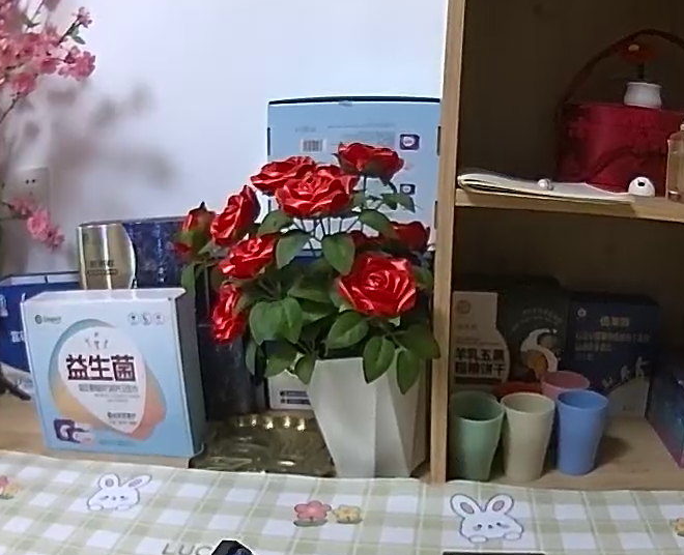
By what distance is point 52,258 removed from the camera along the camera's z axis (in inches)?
47.52

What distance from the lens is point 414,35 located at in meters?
1.019

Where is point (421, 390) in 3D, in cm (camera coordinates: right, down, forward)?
(9.8, 14.2, 78.9)

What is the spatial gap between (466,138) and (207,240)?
433 millimetres

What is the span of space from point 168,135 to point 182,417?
51.7 cm

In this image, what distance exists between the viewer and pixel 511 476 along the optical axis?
79.7 centimetres

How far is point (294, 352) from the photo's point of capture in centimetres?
74.8

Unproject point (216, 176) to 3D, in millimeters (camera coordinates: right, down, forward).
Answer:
(-227, -182, 1122)

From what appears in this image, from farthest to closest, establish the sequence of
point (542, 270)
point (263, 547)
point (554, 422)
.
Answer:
point (542, 270) → point (554, 422) → point (263, 547)

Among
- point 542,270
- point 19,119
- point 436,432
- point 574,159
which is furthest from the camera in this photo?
point 19,119

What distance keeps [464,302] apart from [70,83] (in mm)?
864

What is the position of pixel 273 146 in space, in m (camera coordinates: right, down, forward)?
(-0.114, -0.208, 1.005)

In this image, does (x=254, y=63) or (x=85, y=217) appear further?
(x=85, y=217)

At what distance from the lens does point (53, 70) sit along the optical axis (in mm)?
940

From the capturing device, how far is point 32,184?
118.8 centimetres

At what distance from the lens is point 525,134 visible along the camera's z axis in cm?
96.3

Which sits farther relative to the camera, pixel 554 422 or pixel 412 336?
pixel 554 422

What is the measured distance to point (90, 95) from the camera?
1.137m

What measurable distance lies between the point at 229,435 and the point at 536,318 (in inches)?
19.74

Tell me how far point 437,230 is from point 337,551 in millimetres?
358

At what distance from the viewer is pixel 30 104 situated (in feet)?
3.811

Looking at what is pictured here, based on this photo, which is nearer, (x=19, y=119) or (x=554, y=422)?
(x=554, y=422)

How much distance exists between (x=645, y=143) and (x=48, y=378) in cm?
94.0
